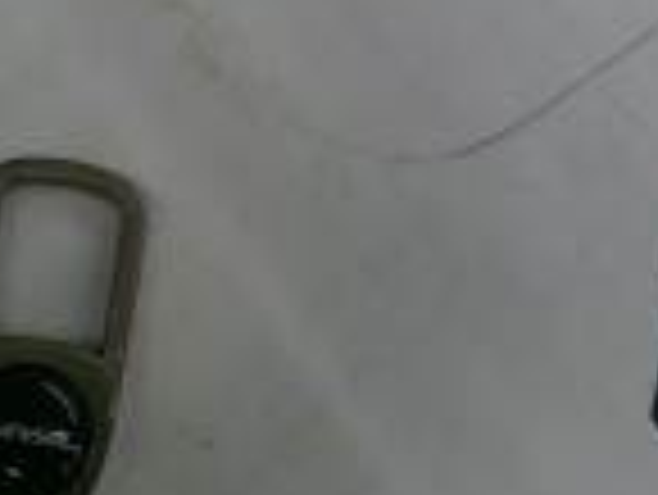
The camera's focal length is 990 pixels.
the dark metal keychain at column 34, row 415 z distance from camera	11.0 cm.
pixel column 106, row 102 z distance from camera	12.1 cm.
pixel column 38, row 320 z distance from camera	11.7 cm.
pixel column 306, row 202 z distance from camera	12.8 cm.
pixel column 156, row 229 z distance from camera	12.2 cm.
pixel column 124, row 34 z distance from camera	12.2 cm.
